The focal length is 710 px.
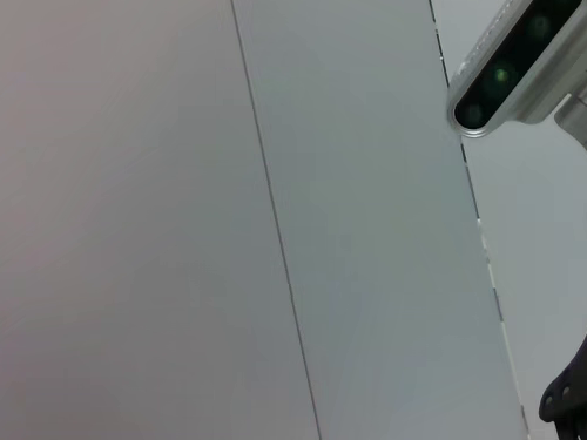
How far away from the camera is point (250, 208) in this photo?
0.63 metres

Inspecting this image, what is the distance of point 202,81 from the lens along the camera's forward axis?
2.018ft

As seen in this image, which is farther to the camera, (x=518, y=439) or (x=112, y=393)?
(x=518, y=439)

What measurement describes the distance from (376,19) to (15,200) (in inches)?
19.75

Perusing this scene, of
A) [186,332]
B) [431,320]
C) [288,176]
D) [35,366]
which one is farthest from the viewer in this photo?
[431,320]

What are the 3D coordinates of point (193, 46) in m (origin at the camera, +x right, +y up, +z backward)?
(-0.086, 0.149, -0.613)

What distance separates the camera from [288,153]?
68.6cm

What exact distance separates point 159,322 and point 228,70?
0.771 feet

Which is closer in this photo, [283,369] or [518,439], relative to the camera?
[283,369]

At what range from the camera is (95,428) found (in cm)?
49.2

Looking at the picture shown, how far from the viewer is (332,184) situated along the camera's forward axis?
2.390 feet

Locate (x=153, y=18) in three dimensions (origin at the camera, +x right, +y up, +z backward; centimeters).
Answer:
(-11.4, 16.5, -58.6)

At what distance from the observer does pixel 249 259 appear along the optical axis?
62.2cm

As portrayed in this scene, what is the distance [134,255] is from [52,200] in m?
0.07

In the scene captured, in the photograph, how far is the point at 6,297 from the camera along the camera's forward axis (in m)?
0.46

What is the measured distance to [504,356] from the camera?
3.054 ft

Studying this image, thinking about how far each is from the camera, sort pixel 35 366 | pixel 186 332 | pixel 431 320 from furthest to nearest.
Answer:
pixel 431 320, pixel 186 332, pixel 35 366

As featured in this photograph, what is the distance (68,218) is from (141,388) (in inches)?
5.22

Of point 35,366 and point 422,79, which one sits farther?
point 422,79

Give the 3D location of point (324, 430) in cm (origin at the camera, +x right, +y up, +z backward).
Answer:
(2.9, -19.3, -66.2)

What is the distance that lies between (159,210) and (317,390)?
0.23 meters

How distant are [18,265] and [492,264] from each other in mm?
644

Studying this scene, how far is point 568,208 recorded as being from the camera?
884 millimetres
